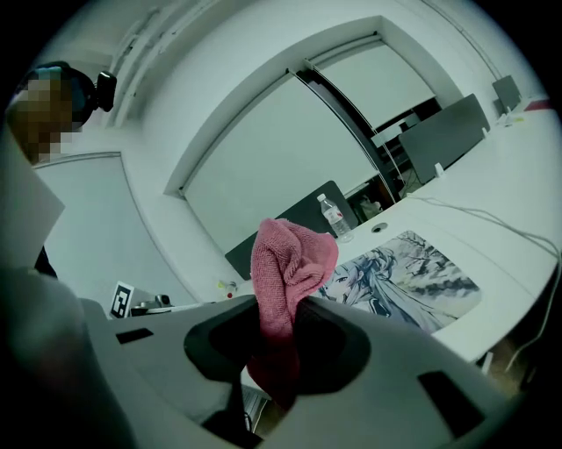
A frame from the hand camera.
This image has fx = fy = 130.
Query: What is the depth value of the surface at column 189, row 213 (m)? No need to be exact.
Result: 1.02
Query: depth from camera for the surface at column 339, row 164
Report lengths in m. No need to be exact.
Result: 0.68
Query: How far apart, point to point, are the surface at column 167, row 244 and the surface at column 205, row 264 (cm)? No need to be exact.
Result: 32
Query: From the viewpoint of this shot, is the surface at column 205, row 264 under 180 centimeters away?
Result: yep
